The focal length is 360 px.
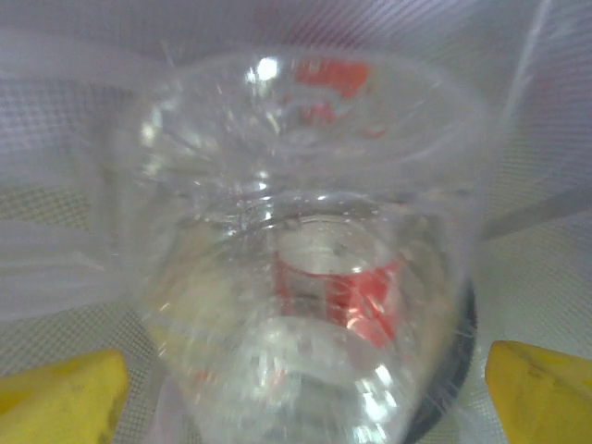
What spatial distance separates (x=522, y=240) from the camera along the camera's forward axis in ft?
0.925

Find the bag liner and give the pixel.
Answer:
[55, 269]

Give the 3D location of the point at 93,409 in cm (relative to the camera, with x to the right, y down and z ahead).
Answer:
(-4.7, 4.3, 8.1)

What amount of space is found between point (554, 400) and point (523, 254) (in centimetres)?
24.5

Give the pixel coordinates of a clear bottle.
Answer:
(305,278)

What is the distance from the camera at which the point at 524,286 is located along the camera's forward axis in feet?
0.905

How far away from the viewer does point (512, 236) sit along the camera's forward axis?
0.283 m

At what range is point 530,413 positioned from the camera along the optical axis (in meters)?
0.077

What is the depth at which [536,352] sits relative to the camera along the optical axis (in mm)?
82

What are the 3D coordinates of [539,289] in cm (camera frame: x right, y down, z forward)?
(18.6, 5.1, 27.5)

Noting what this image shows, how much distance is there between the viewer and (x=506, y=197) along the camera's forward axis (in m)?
0.289

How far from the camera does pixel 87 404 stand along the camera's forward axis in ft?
0.259

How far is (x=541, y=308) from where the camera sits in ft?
0.895
